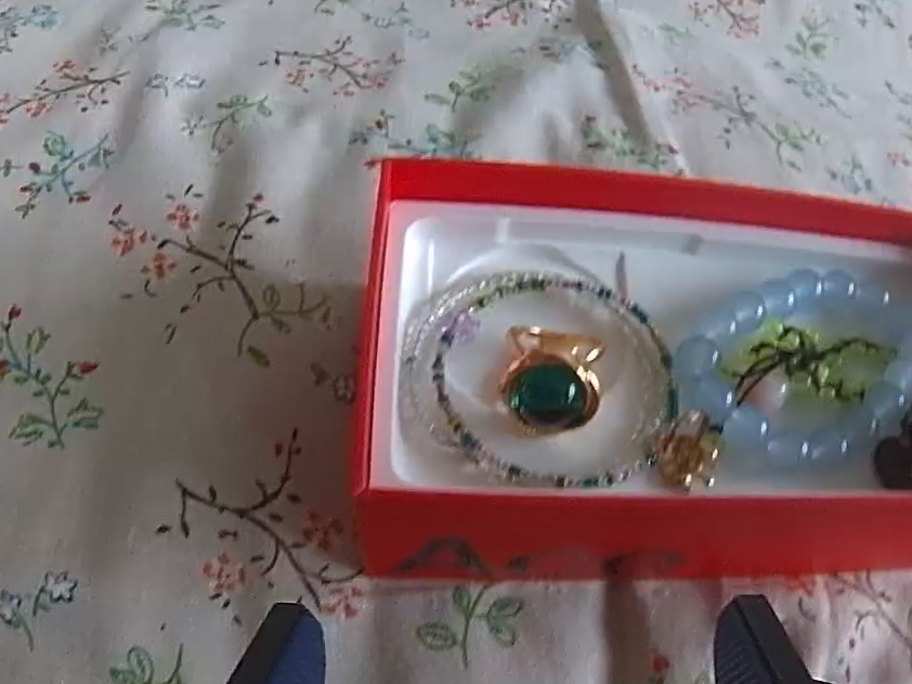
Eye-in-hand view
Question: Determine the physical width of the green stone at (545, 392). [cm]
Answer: roughly 2 cm

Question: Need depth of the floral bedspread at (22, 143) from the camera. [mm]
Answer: Roughly 240 mm.

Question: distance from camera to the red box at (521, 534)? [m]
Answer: It's roughly 0.17 m from the lens.

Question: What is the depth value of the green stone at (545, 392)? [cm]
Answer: Looks like 18 cm.

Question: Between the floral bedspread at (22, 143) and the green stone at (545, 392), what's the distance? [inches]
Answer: Just about 9 in.

